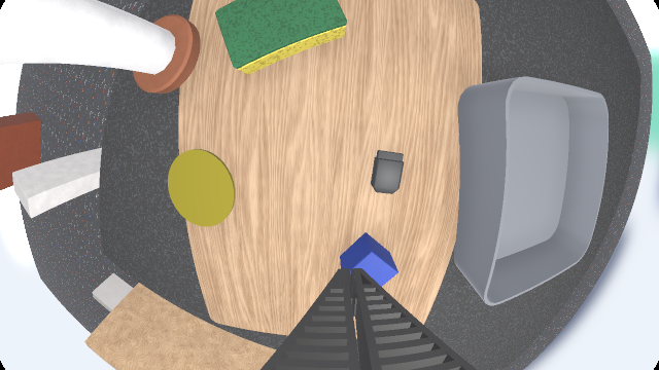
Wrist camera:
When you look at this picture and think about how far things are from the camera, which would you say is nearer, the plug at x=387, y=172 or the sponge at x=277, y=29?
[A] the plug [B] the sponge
B
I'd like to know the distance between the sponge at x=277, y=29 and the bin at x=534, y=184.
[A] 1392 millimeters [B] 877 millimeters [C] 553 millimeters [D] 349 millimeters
D
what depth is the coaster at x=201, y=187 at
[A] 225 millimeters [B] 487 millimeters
A
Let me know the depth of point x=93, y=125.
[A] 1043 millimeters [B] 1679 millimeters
A
